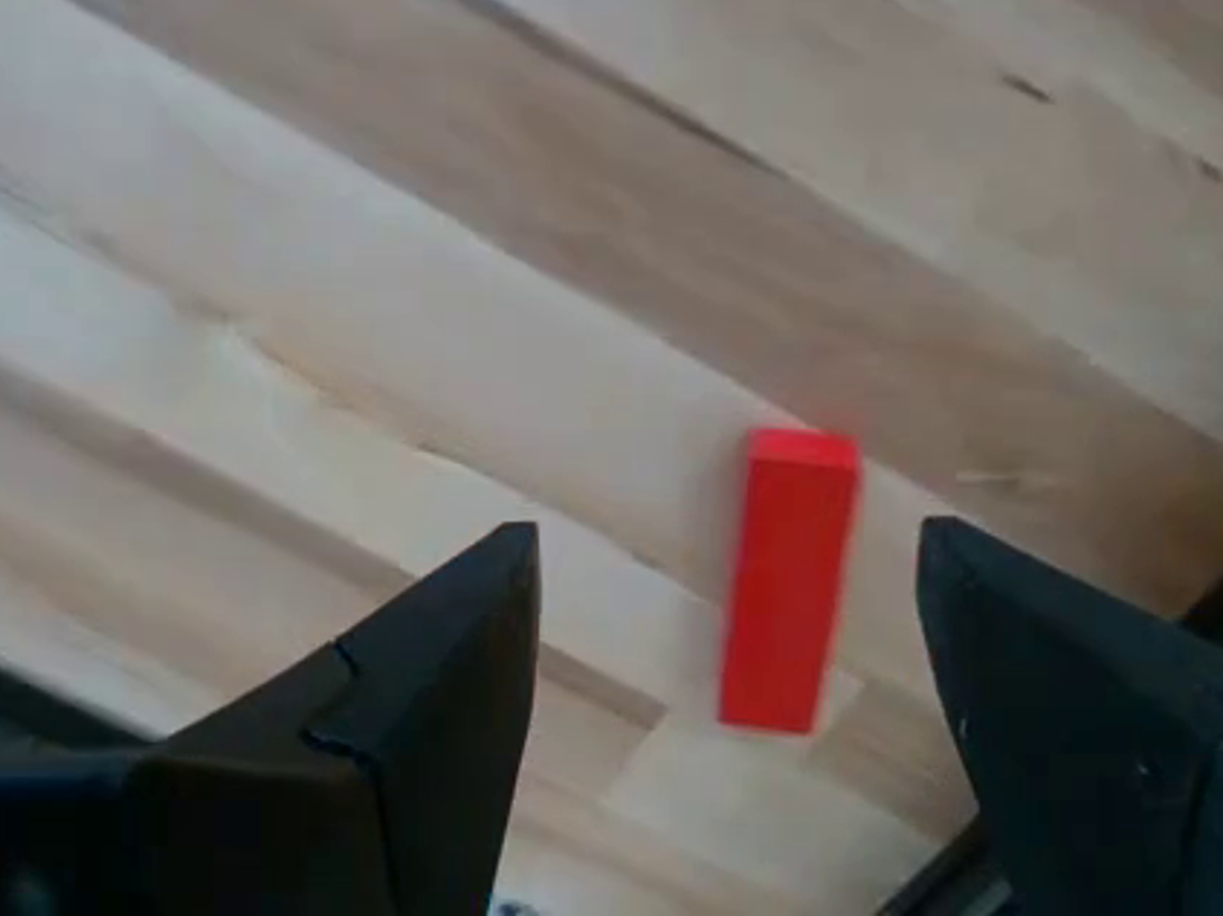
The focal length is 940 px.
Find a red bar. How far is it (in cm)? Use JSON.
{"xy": [792, 578], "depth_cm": 21.6}
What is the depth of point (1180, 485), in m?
0.208
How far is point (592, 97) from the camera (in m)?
0.187
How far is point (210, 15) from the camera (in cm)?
18.7
